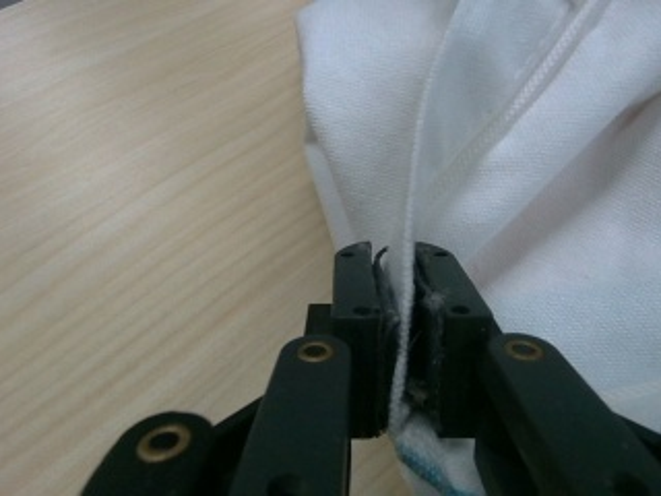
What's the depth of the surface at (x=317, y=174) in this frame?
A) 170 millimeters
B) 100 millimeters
A
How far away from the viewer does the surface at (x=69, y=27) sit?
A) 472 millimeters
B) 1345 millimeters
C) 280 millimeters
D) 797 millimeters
C
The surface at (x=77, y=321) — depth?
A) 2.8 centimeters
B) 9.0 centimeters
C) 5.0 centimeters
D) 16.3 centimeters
D
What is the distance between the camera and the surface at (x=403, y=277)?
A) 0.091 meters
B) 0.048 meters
A
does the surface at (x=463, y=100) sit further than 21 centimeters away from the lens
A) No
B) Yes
A
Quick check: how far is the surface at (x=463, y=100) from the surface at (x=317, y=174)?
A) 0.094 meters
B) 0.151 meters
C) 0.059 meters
C
